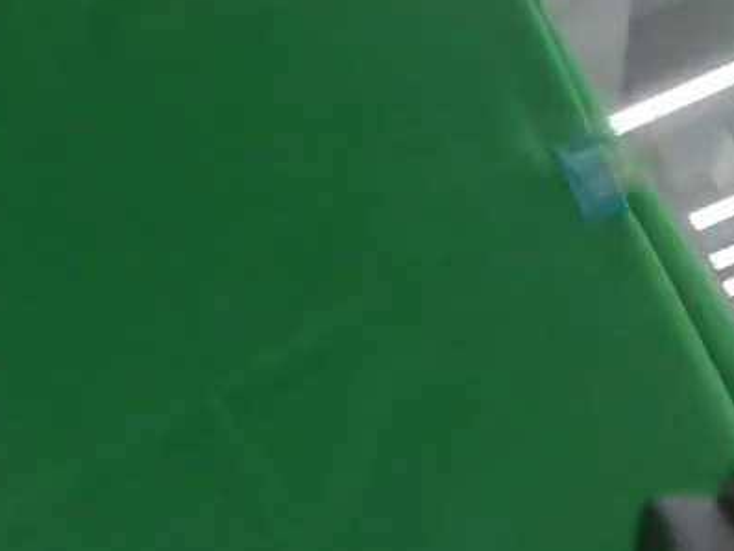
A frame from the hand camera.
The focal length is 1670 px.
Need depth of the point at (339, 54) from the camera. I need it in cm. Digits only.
69.6

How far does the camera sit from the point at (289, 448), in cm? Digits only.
68.3

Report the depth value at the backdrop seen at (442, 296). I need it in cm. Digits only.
68.1

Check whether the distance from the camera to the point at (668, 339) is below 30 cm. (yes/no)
No

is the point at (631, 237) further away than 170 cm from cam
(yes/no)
No

